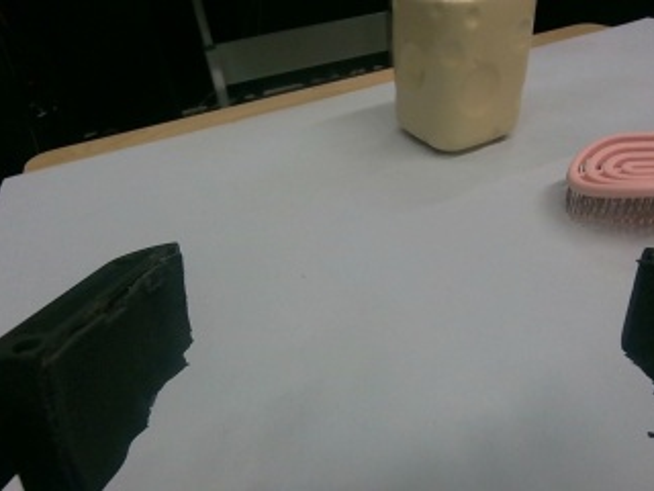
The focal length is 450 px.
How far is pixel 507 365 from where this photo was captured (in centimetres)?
19.2

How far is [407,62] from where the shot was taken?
13.02 inches

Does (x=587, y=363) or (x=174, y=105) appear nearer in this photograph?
(x=587, y=363)

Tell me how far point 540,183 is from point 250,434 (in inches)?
9.74

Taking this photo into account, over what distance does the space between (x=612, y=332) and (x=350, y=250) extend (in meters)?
0.144

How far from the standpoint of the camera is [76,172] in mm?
394

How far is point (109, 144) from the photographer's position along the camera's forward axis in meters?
0.483

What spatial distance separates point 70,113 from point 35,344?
196.8cm

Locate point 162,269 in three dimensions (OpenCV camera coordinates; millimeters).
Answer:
(-30, 4, 83)

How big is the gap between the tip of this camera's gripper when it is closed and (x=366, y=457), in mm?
93

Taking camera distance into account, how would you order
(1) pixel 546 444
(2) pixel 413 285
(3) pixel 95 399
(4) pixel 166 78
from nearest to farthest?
(3) pixel 95 399 → (1) pixel 546 444 → (2) pixel 413 285 → (4) pixel 166 78

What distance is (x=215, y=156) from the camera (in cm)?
38.9

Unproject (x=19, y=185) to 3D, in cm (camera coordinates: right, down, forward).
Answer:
(-25.3, -5.0, 38.7)

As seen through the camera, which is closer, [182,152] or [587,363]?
[587,363]

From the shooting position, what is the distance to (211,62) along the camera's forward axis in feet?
5.320

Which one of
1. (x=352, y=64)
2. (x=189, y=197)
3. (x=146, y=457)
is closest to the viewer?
(x=146, y=457)

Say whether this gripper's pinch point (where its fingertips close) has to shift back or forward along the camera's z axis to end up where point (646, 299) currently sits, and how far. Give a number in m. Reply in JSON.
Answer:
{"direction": "back", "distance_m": 0.033}

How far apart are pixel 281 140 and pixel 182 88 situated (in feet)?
4.903

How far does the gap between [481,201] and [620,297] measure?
0.107m

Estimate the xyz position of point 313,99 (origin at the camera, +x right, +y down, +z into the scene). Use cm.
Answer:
(-1.4, -17.1, 52.3)

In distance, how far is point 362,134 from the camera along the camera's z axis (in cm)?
39.2

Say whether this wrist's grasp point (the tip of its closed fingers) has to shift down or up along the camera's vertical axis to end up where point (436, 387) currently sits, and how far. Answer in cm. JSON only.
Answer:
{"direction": "down", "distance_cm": 5.4}

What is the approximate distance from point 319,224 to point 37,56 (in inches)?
68.74

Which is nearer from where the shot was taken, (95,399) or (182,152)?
(95,399)

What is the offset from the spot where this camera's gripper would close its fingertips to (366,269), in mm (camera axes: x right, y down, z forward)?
(4, 6, 141)

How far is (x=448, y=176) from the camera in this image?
0.321m

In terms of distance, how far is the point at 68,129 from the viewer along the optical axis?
1.680 meters
